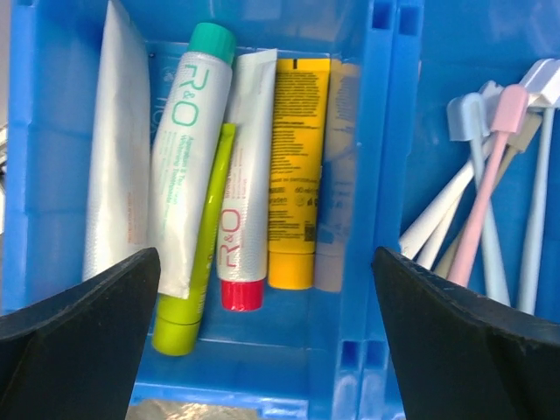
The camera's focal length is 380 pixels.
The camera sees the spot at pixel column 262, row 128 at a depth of 22.8 centimetres.
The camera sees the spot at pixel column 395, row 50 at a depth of 14.8 centimetres.
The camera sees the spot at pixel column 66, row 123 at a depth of 17.2 centimetres.
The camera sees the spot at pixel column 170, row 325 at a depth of 23.3 centimetres.
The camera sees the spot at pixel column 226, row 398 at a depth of 21.3 centimetres.
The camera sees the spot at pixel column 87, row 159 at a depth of 19.0 centimetres.
